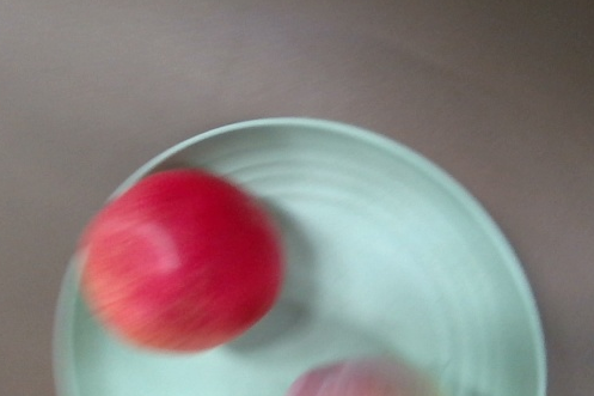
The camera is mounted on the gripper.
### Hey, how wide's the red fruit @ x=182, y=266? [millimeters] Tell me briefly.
The physical width of the red fruit @ x=182, y=266 comes out to 78 millimeters.

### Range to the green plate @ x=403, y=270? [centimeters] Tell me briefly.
The estimated depth of the green plate @ x=403, y=270 from the camera is 22.2 centimeters.

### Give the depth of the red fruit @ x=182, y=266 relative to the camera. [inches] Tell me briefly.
The red fruit @ x=182, y=266 lies at roughly 6.6 inches from the camera.

